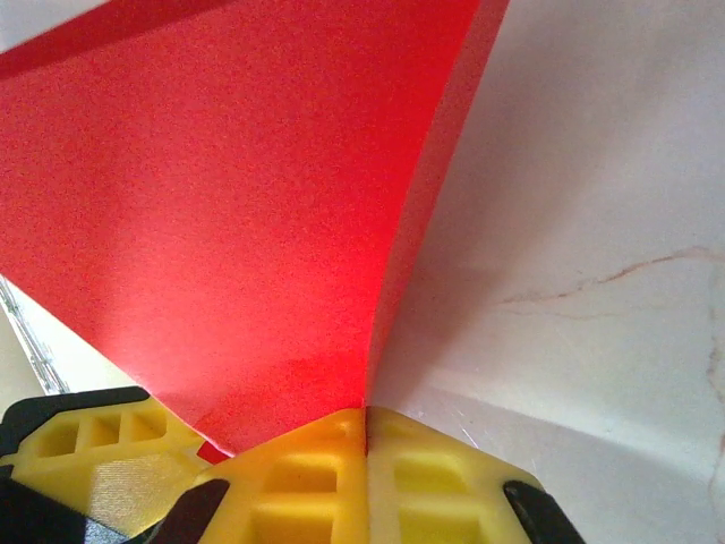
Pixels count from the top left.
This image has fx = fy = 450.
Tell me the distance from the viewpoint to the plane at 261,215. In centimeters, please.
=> 8.2 centimetres.
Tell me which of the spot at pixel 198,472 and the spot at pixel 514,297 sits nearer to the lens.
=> The spot at pixel 514,297.
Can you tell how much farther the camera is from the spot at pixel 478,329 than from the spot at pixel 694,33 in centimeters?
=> 4.1 centimetres.
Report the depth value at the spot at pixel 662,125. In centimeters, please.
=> 6.6 centimetres.
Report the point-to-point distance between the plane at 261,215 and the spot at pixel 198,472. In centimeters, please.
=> 10.0 centimetres.
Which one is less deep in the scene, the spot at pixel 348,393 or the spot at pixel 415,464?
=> The spot at pixel 415,464.
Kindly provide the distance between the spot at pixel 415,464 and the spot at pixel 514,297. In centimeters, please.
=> 4.1 centimetres.
